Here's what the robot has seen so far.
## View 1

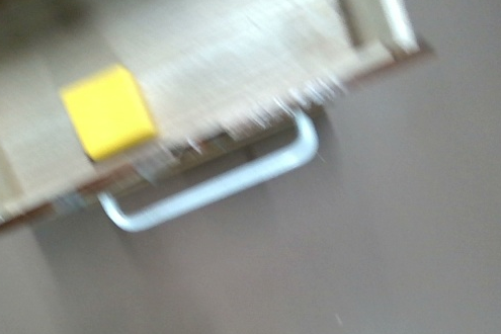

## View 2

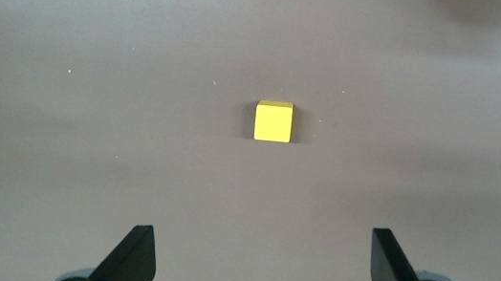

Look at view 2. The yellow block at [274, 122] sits 20.0 inches from the camera.
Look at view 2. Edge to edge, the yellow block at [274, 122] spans 2.1 inches.
